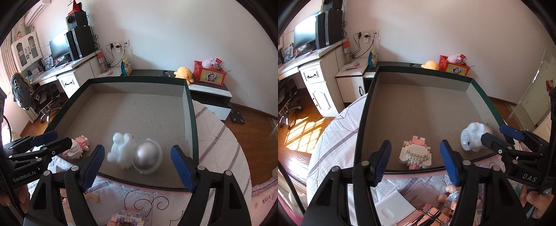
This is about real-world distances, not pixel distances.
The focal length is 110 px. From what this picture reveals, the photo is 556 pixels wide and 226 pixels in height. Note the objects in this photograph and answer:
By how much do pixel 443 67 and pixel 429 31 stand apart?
44.5 centimetres

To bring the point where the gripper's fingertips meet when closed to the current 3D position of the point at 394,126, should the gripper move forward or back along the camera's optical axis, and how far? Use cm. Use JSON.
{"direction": "forward", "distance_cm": 6.8}

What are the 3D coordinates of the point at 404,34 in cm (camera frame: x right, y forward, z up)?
(-11.2, 89.7, 85.2)

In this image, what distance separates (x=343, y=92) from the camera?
93.6cm

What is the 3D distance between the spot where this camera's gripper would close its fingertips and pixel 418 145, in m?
0.019

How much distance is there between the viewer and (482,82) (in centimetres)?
145.5

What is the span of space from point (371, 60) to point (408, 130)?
1.010 meters

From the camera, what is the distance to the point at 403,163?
134 mm

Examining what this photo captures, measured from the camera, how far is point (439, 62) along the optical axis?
116.7cm

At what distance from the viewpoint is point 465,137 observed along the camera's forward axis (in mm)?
156

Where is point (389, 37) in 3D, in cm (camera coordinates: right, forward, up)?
(-26.7, 90.8, 82.1)

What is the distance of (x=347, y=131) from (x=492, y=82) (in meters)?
2.063

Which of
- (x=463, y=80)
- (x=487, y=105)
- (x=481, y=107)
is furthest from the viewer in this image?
(x=463, y=80)

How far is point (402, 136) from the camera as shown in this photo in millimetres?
185

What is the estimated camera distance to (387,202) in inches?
3.97

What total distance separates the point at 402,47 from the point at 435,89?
1007 millimetres

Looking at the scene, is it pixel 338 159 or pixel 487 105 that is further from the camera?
pixel 487 105

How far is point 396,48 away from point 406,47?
0.364ft

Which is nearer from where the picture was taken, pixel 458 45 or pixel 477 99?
pixel 477 99

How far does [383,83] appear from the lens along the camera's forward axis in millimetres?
270

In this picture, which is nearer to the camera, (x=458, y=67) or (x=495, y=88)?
(x=458, y=67)

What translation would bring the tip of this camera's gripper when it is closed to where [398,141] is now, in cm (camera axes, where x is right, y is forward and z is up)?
(-2.8, 4.5, -1.0)

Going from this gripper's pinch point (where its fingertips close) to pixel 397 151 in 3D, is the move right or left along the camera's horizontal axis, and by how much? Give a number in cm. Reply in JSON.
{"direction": "left", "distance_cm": 2.6}

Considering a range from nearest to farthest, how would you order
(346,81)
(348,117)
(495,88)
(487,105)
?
1. (348,117)
2. (487,105)
3. (346,81)
4. (495,88)

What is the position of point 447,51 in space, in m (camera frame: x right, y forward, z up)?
(0.391, 1.084, 0.760)

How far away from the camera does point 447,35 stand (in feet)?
3.033

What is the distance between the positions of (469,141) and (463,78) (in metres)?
0.214
